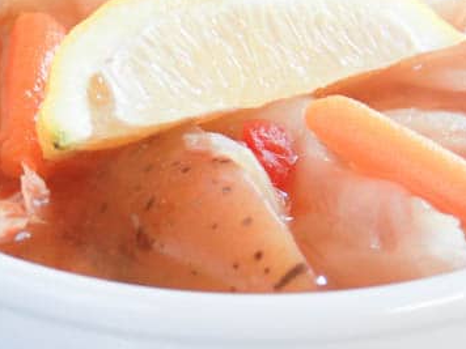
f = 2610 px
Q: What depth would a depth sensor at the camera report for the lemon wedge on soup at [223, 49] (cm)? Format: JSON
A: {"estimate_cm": 41.6}
